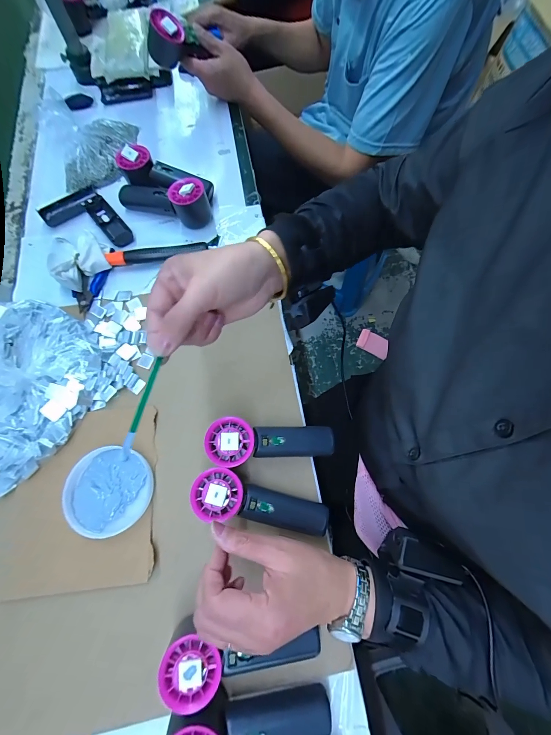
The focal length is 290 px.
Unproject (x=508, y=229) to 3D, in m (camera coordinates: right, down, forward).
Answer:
(0.153, -0.091, 0.189)

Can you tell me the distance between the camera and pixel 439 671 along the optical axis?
24.4cm

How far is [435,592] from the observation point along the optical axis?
269 mm

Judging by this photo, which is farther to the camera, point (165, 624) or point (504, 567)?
point (165, 624)

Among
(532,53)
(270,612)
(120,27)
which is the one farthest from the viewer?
(532,53)

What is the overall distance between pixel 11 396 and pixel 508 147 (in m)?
0.55

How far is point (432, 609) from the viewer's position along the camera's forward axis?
0.26m

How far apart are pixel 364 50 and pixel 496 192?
51.7cm

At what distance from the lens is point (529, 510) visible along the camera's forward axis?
0.16 meters

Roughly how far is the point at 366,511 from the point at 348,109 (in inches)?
30.78

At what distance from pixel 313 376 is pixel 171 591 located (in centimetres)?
89.0

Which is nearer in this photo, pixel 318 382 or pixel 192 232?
pixel 192 232

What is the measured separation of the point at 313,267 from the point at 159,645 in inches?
18.69

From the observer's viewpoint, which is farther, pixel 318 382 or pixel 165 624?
pixel 318 382

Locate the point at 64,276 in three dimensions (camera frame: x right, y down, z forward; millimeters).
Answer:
(-305, -131, 415)

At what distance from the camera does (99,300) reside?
44.6 cm

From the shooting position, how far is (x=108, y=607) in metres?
0.36

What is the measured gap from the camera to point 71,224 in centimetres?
49.0

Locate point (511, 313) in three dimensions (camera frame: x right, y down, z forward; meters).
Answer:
(0.147, -0.034, 0.180)

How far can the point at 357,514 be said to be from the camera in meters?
0.42

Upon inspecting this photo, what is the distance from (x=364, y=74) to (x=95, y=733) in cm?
98.9

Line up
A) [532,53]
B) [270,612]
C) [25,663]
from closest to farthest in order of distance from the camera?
[270,612] < [25,663] < [532,53]

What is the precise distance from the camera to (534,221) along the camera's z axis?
176mm
